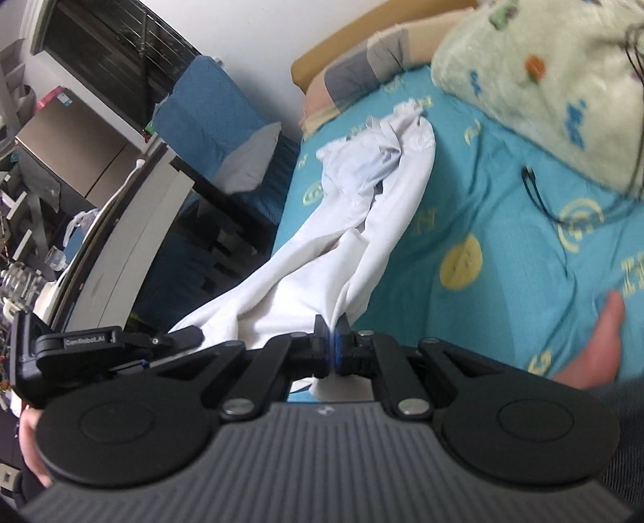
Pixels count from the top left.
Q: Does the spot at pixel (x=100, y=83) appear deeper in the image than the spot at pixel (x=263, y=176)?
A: Yes.
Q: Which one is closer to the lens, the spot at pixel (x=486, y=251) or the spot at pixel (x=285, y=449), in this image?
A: The spot at pixel (x=285, y=449).
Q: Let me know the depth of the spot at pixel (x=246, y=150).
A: 124.7cm.
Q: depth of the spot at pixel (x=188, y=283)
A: 127.9cm.
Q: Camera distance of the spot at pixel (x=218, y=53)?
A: 117.6cm.
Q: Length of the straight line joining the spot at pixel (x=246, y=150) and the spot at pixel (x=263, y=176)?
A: 25.1cm.
